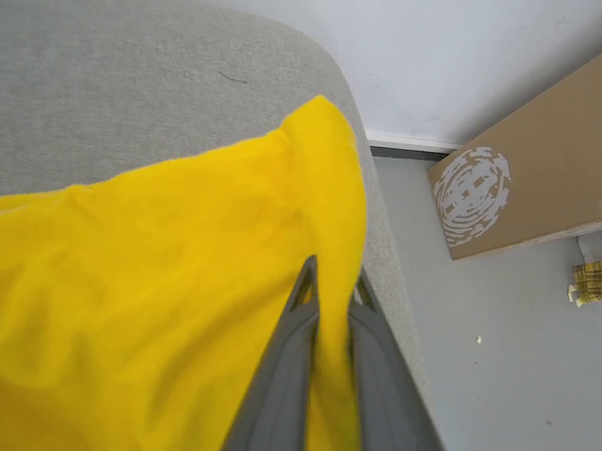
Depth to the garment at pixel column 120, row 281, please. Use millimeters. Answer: About 143 millimeters
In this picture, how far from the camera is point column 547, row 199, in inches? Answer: About 19.3 inches
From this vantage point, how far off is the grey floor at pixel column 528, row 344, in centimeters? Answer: About 64.7 centimeters
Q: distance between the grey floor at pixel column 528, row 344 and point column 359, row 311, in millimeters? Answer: About 803 millimeters
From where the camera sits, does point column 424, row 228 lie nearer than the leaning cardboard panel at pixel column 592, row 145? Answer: No
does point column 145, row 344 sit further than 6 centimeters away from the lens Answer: Yes
